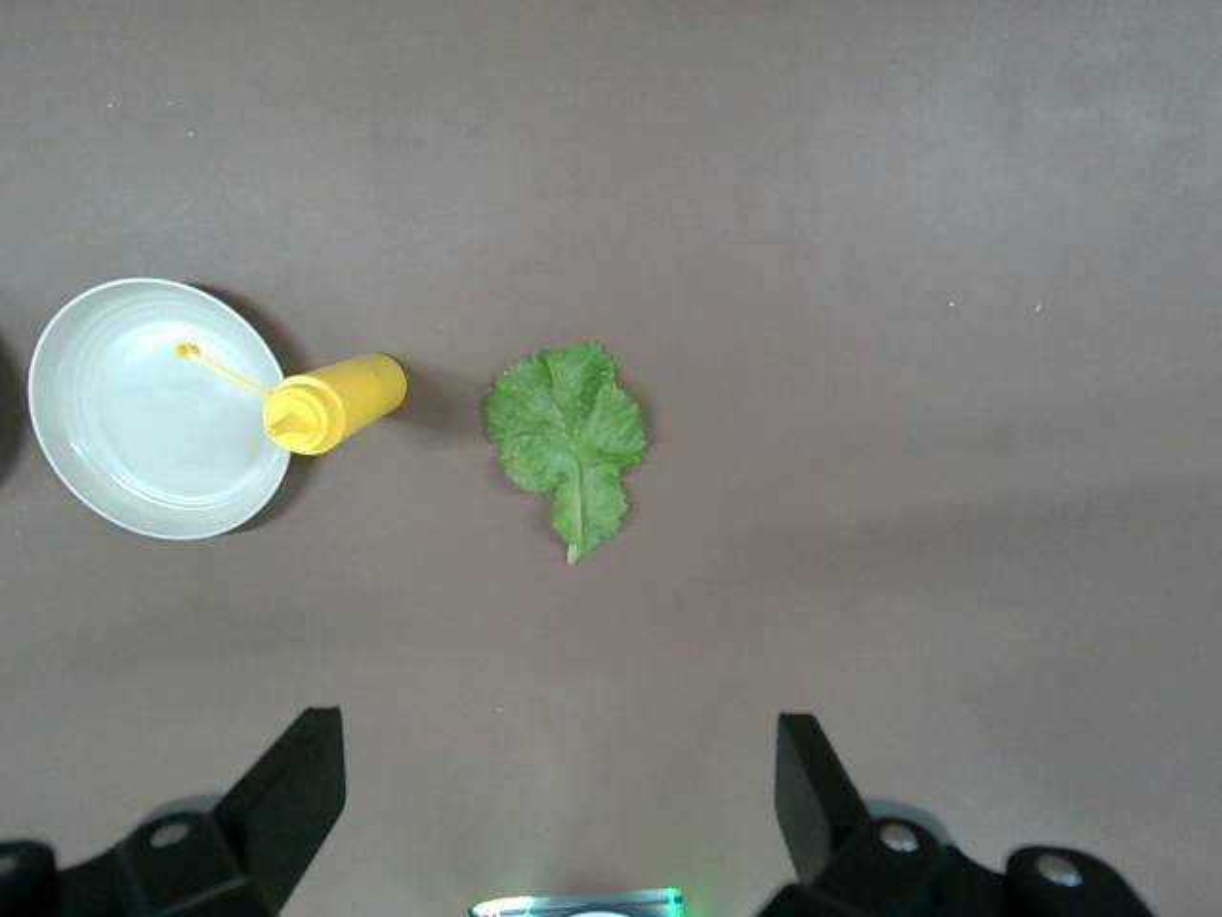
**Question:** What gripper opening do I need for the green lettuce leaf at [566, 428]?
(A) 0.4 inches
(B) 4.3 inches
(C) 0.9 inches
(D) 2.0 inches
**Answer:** B

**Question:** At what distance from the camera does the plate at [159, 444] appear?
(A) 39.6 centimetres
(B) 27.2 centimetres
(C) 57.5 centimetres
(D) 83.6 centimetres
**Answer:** C

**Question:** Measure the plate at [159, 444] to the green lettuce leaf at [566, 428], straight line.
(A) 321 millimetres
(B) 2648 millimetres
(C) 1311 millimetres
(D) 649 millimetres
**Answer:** A

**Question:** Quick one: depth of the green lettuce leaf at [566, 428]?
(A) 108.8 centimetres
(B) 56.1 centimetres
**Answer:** B

